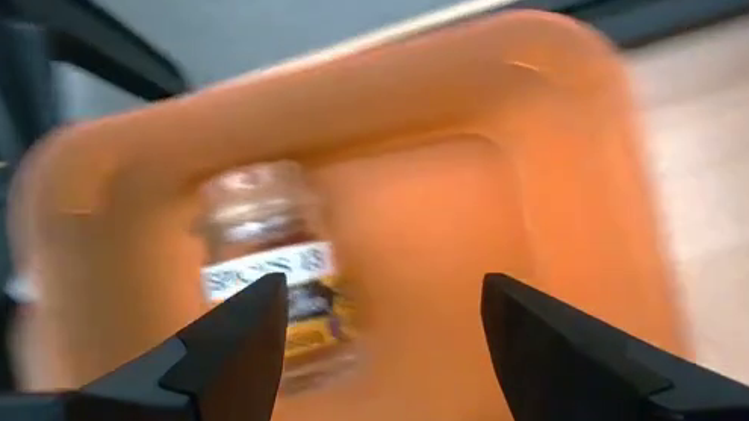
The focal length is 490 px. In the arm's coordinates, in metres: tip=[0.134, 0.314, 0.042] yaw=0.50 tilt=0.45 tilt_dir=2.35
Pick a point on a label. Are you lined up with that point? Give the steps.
Label: at (321, 309)
Spot straight below the gripper: (389, 289)
Offset right in the image ≈ -0.017 m
Offset up in the image ≈ -0.003 m
Image right, in the arm's axes = (cos(yaw), sin(yaw)) = (cos(0.50), sin(0.50)) = (0.878, 0.479)
Image up, in the arm's axes = (-sin(yaw), cos(yaw)) = (-0.479, 0.878)
Move = offset right × image right + offset up × image up = -0.017 × (0.878, 0.479) + (-0.003) × (-0.479, 0.878) = (-0.013, -0.011) m
Goal = tip + move = (0.134, 0.314) + (-0.013, -0.011) = (0.121, 0.303) m
Distance to move = √((-0.013)² + (-0.011)²) = 0.017 m
Lined up (within 0.02 m)? 0.017 < 0.02, so yes
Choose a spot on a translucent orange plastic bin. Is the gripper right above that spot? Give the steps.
Translucent orange plastic bin: at (459, 129)
Spot straight below the gripper: (389, 289)
Offset right in the image ≈ 0.023 m
Offset up in the image ≈ 0.050 m
Image right, in the arm's axes = (cos(yaw), sin(yaw)) = (cos(0.50), sin(0.50)) = (0.878, 0.479)
Image up, in the arm's axes = (-sin(yaw), cos(yaw)) = (-0.479, 0.878)
Move = offset right × image right + offset up × image up = 0.023 × (0.878, 0.479) + 0.050 × (-0.479, 0.878) = (-0.004, 0.055) m
Goal = tip + move = (0.134, 0.314) + (-0.004, 0.055) = (0.130, 0.369) m
Distance to move = √((-0.004)² + 0.055²) = 0.055 m
Lined up (within 0.02 m)? 0.055 ≥ 0.02, so no
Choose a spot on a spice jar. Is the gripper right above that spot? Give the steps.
Spice jar: at (264, 232)
Spot straight below the gripper: (389, 289)
Offset right in the image ≈ -0.032 m
Offset up in the image ≈ 0.017 m
Image right, in the arm's axes = (cos(yaw), sin(yaw)) = (cos(0.50), sin(0.50)) = (0.878, 0.479)
Image up, in the arm's axes = (-sin(yaw), cos(yaw)) = (-0.479, 0.878)
Move = offset right × image right + offset up × image up = -0.032 × (0.878, 0.479) + 0.017 × (-0.479, 0.878) = (-0.036, 0.000) m
Goal = tip + move = (0.134, 0.314) + (-0.036, 0.000) = (0.098, 0.314) m
Distance to move = √((-0.036)² + 0.000²) = 0.036 m
Lined up (within 0.02 m)? 0.036 ≥ 0.02, so no
